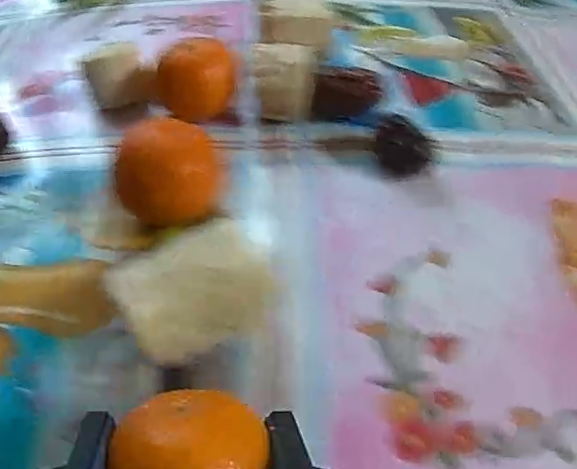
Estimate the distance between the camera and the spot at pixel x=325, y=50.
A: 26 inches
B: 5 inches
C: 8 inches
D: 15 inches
C
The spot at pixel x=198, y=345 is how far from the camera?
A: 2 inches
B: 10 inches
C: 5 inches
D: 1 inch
C
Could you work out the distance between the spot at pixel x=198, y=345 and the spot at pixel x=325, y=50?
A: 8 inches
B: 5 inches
B
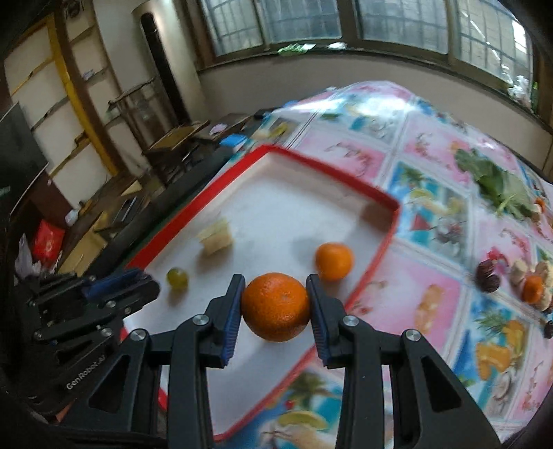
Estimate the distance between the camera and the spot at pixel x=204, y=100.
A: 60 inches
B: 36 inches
A
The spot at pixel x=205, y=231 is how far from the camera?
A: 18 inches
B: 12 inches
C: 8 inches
C
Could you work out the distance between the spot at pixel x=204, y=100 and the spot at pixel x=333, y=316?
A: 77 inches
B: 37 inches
A
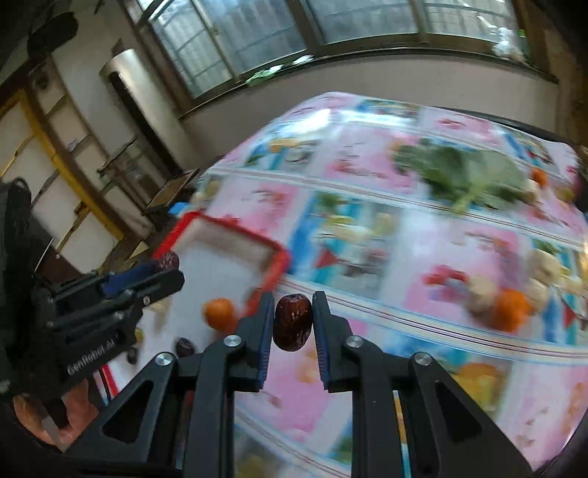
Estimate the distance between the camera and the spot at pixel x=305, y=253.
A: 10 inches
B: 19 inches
A
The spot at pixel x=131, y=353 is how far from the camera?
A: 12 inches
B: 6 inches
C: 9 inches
C
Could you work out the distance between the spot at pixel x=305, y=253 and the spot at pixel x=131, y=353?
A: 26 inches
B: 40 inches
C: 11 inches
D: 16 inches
C
